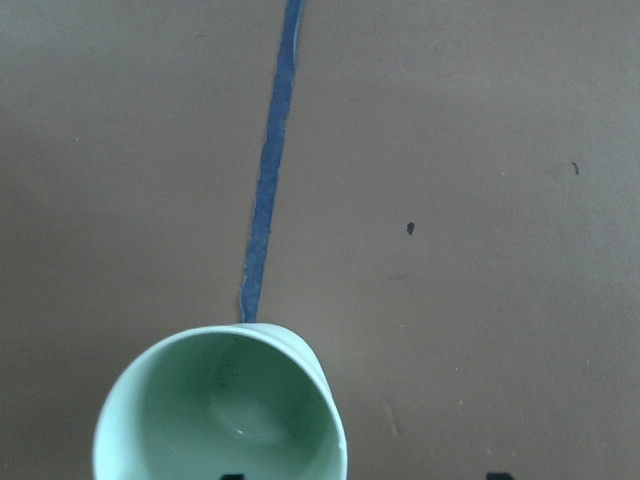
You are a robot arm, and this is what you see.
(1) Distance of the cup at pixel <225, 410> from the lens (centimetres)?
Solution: 22cm
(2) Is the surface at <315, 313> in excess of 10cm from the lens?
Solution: Yes
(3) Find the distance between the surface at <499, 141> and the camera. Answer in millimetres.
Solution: 224mm
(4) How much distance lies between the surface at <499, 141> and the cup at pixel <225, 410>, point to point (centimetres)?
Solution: 18cm
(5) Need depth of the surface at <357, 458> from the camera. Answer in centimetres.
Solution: 22cm
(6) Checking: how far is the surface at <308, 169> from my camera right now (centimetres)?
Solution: 23cm
